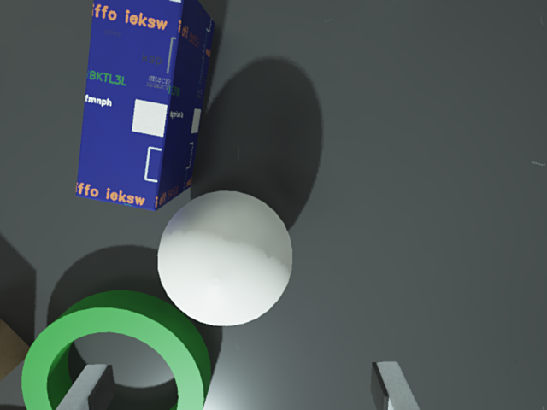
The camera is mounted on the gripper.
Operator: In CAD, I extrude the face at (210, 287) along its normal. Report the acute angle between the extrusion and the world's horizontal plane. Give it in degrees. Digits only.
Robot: 82
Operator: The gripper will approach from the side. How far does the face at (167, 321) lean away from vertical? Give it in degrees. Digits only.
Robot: 0
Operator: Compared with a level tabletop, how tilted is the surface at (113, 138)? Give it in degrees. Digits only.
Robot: 0
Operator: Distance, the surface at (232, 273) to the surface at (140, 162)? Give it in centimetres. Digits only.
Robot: 6.0
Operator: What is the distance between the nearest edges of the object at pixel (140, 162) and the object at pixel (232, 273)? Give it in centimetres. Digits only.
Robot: 0.6
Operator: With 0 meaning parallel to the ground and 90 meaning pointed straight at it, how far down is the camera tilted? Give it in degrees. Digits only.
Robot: 78
